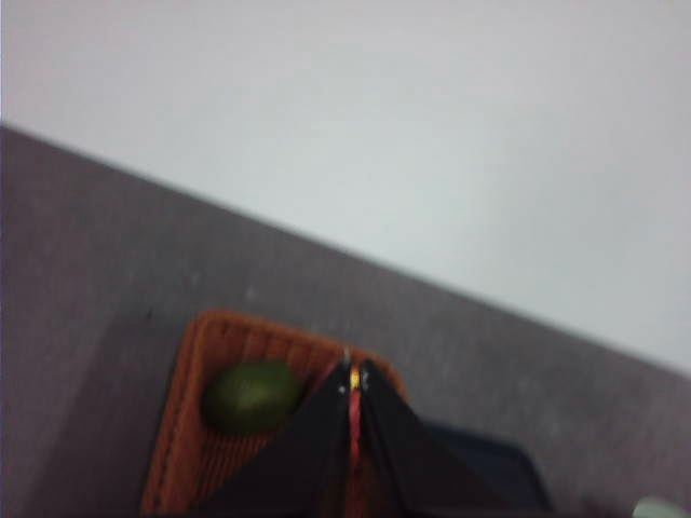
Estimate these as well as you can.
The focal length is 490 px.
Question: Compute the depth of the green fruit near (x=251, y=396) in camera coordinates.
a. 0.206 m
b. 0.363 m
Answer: b.

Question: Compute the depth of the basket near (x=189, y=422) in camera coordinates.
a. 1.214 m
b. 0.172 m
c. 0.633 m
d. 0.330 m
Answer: d.

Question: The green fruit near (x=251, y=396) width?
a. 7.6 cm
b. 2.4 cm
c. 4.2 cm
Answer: a.

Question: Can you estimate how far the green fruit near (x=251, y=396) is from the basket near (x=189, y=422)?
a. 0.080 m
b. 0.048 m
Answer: b.

